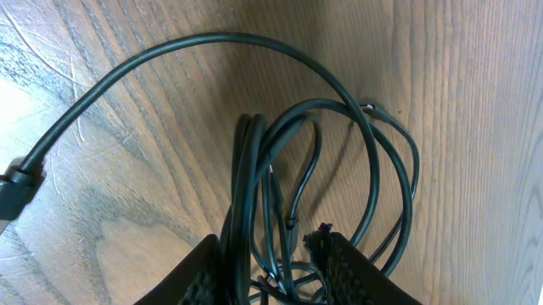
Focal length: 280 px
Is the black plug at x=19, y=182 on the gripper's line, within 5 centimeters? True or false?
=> False
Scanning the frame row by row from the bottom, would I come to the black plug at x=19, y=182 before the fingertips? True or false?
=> False
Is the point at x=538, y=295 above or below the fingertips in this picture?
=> Below
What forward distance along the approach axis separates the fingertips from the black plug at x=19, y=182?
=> 35 millimeters
